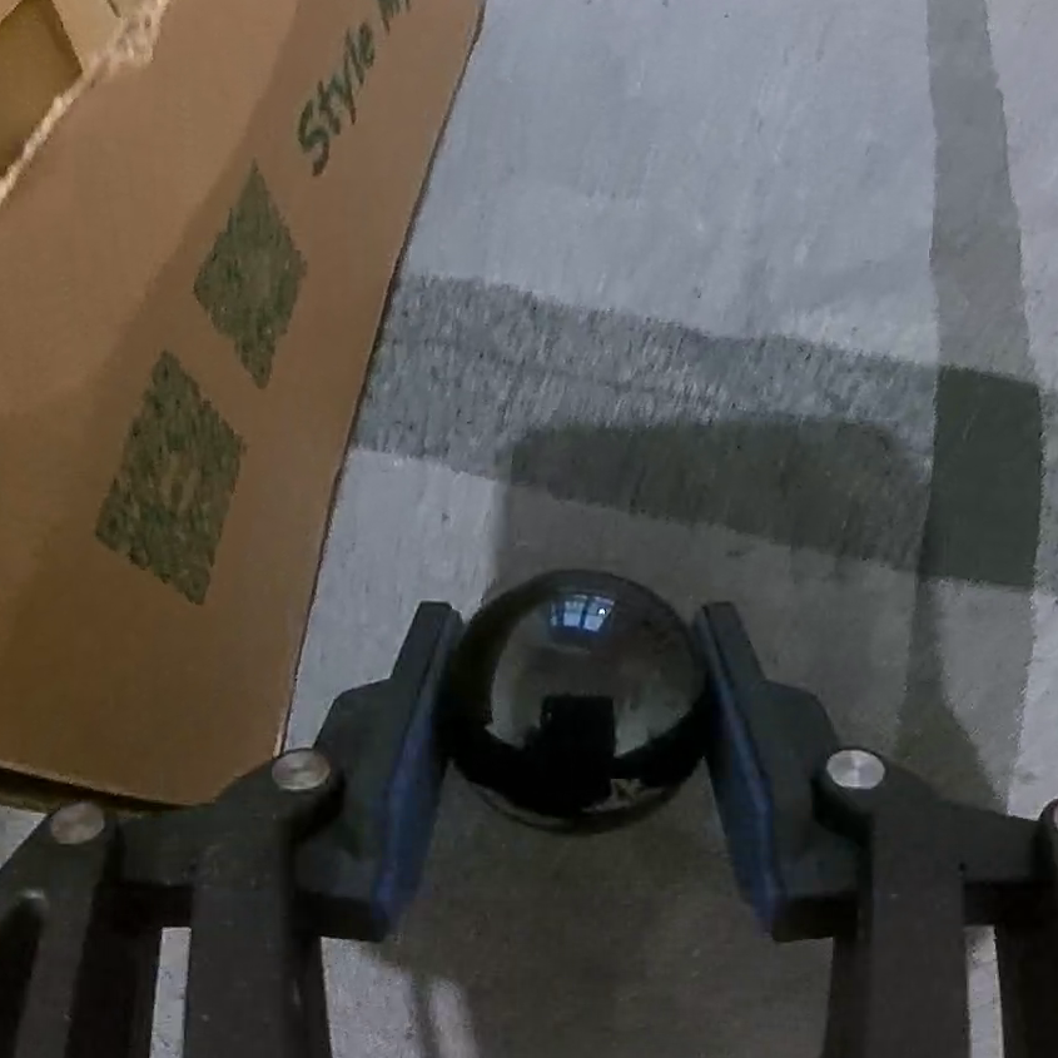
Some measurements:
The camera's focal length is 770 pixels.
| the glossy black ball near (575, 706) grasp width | 3 cm |
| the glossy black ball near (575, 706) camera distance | 9 cm |
